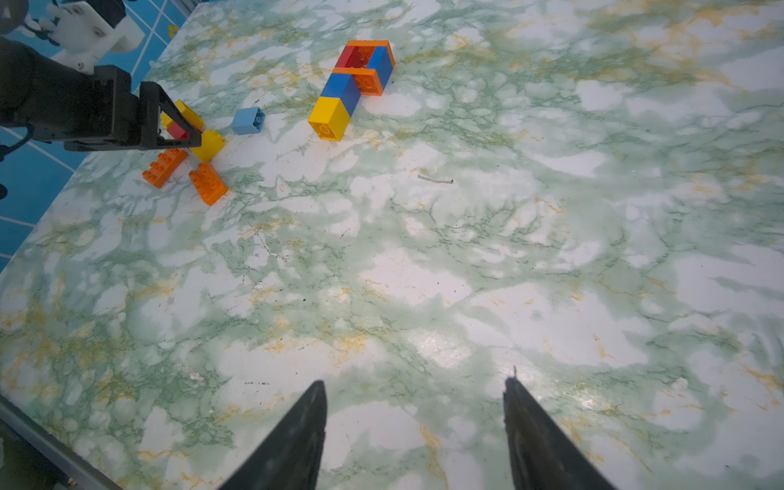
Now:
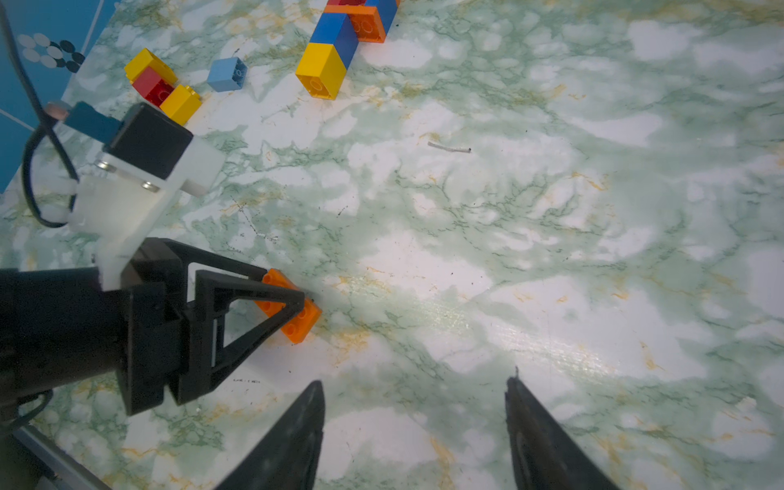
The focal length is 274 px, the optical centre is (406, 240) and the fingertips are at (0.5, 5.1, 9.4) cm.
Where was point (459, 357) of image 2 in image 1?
[445, 354]
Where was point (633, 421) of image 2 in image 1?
[590, 402]
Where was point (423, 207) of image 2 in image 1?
[413, 228]
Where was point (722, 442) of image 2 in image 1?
[662, 417]
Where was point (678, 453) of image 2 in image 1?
[627, 428]
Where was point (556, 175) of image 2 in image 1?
[522, 201]
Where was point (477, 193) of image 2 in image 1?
[458, 216]
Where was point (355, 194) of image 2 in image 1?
[356, 218]
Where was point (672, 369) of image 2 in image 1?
[620, 357]
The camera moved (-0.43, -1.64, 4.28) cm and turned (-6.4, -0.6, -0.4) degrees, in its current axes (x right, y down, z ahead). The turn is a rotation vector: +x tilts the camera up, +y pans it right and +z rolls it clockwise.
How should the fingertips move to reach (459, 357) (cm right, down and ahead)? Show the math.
Match in image 1: (445, 354)
Lens distortion: small
Without the rotation = (445, 354) rotated by (6.4, 0.6, 0.4) degrees = (446, 320)
Disparity in y = 320 - 357 = -37 px
Pixels from centre = 320 - 240 = 80 px
Depth = (focal length × move down - pixels from centre × move ahead) / disparity = (274 × (-1.64) - 80 × 4.28) / (-37) = (-449.36 - 342.4) / (-37) = -791.76 / (-37) = 21.4 cm
Right of the camera ≈ 4.1 cm
Down from the camera ≈ 8.6 cm
From the fingertips = (right, down, depth) - fingertips = (4.1, 8.6, 21.4) - (0.5, 5.1, 9.4) = (3.6, 3.5, 12.0) cm
Would closing now pinch that exact spot? no
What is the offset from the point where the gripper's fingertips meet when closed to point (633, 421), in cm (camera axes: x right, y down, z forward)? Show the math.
Match in image 1: (590, 402)
Lens distortion: small
Without the rotation = (590, 402) rotated by (6.4, 0.6, 0.4) degrees = (583, 365)
Disparity in y = 365 - 421 = -56 px
Pixels from centre = 365 - 240 = 125 px
Depth = (focal length × move down - pixels from centre × move ahead) / disparity = (274 × (-1.64) - 125 × 4.28) / (-56) = (-449.36 - 535) / (-56) = -984.36 / (-56) = 17.6 cm
Right of the camera ≈ 14.6 cm
Down from the camera ≈ 10.9 cm
From the fingertips = (right, down, depth) - fingertips = (14.6, 10.9, 17.6) - (0.5, 5.1, 9.4) = (14.1, 5.8, 8.2) cm
Would closing now pinch that exact spot? no
